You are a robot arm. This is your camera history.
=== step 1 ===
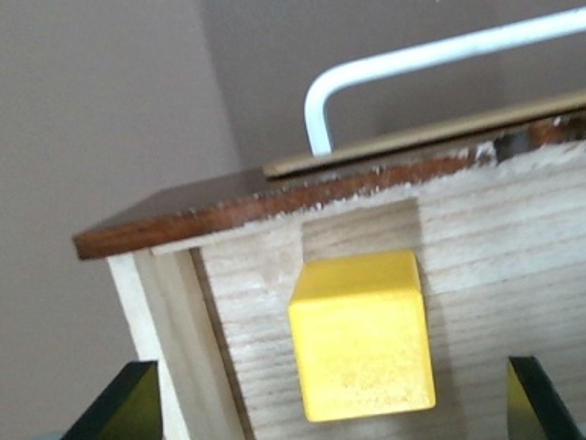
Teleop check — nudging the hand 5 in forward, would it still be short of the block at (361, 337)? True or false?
False

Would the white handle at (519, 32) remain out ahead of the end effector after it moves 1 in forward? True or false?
True

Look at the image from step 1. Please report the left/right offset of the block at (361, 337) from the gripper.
Right by 0.3 in

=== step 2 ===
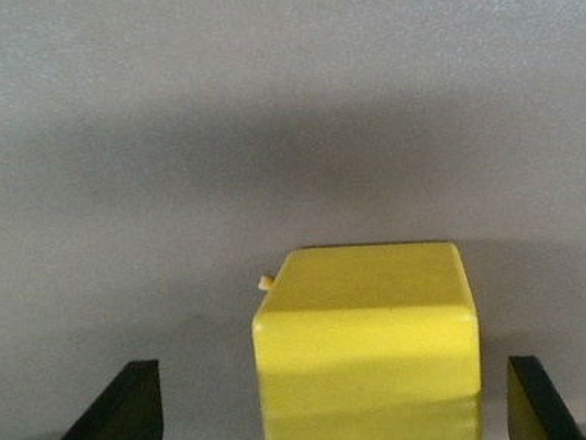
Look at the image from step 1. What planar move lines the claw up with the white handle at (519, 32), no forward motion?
Right by 2.5 in and up by 3.8 in

